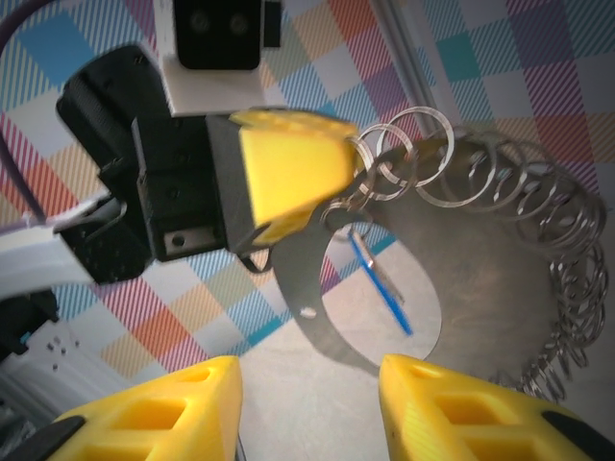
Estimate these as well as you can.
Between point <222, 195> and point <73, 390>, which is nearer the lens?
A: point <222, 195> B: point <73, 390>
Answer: A
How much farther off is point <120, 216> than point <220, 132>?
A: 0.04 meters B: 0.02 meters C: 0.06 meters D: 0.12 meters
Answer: D
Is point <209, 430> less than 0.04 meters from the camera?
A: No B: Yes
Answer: A
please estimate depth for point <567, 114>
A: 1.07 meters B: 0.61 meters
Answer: B
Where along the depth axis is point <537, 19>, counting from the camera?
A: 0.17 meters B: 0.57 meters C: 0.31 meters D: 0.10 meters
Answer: B
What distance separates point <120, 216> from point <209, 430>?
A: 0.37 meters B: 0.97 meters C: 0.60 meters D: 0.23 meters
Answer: D
